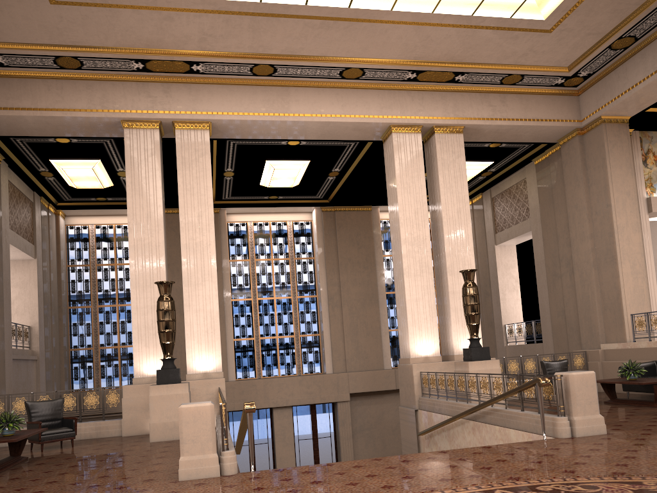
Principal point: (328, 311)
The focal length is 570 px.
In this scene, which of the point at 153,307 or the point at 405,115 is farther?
the point at 405,115

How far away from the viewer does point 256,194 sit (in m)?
17.9

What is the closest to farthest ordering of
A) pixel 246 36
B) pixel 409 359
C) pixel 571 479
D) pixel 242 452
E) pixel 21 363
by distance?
pixel 571 479
pixel 246 36
pixel 409 359
pixel 21 363
pixel 242 452

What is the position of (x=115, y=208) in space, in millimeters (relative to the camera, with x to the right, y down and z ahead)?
(-6700, -3226, 17807)

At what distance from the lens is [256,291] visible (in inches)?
756

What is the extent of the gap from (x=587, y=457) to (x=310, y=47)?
9.04 meters

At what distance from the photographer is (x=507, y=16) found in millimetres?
10531

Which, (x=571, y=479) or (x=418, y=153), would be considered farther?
(x=418, y=153)

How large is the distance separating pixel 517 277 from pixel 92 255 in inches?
543

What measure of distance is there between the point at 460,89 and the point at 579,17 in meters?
2.93

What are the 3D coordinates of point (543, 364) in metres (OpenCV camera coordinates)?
(4.54, 1.12, 11.95)

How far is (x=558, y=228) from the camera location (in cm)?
1493

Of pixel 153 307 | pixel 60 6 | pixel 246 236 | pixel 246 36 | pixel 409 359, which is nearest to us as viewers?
pixel 60 6

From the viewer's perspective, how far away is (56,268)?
17.3 metres

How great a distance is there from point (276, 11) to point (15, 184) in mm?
8399

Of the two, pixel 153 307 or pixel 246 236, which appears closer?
pixel 153 307

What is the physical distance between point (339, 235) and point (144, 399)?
402 inches

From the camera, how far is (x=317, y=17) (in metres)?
10.1

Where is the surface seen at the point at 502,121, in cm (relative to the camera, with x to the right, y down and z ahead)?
(407, -443, 1321)

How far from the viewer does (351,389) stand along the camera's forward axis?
1854 cm

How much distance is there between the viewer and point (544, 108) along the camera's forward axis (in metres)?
13.5

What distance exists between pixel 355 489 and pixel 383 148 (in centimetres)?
1074

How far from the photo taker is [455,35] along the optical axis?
11.1m
